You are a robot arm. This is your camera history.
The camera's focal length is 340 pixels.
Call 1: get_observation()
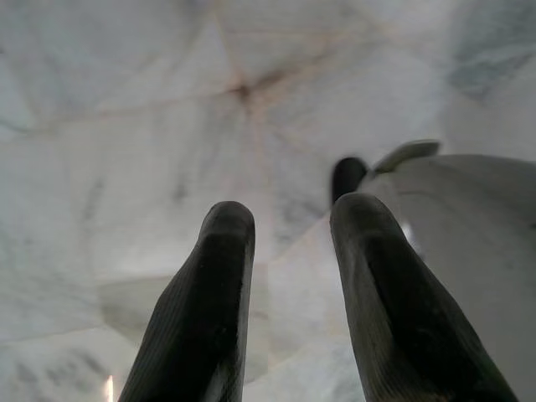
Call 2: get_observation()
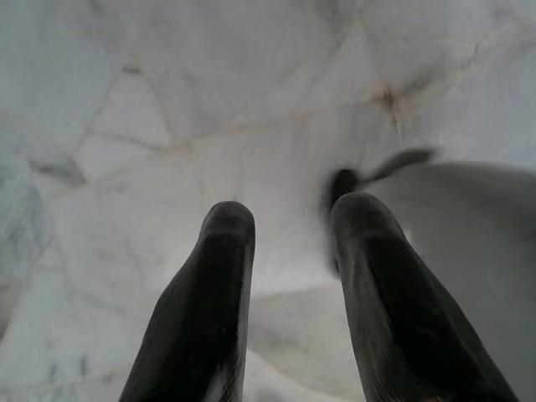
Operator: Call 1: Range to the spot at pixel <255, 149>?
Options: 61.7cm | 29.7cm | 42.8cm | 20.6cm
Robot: 61.7cm
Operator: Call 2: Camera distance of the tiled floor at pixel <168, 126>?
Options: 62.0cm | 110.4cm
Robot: 62.0cm
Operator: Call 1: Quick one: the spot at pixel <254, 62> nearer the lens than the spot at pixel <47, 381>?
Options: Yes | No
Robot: Yes
